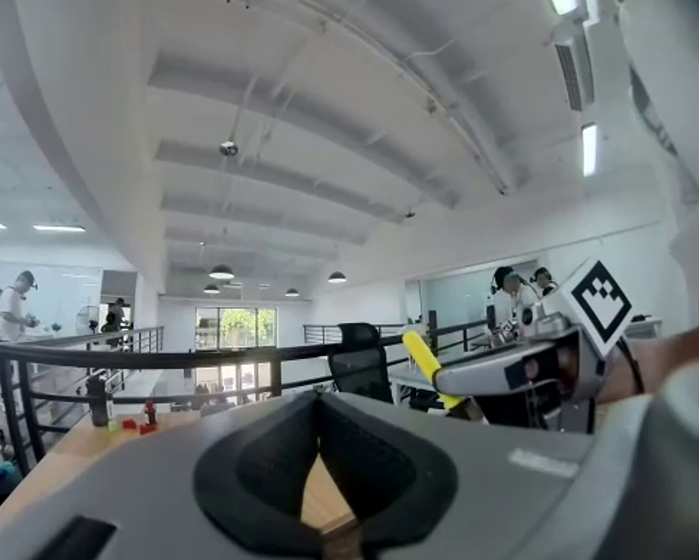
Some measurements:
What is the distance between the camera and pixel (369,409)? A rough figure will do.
9 cm.
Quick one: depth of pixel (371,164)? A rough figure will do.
365 cm.
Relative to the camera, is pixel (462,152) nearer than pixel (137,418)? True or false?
False.
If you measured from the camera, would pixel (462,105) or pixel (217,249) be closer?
Pixel (462,105).
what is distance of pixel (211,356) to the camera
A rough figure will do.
95 cm.
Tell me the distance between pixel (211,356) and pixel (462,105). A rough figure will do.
345 cm.
